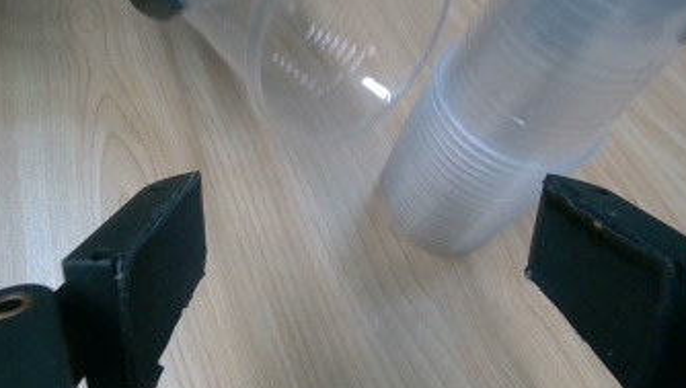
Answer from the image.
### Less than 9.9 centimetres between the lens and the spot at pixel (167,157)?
no

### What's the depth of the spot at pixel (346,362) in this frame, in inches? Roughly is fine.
8 inches

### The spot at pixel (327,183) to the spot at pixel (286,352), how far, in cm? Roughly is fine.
9 centimetres

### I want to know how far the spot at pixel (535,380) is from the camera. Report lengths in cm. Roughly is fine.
22 centimetres

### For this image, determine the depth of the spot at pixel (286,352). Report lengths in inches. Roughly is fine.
8 inches

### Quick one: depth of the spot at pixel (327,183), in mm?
247 millimetres

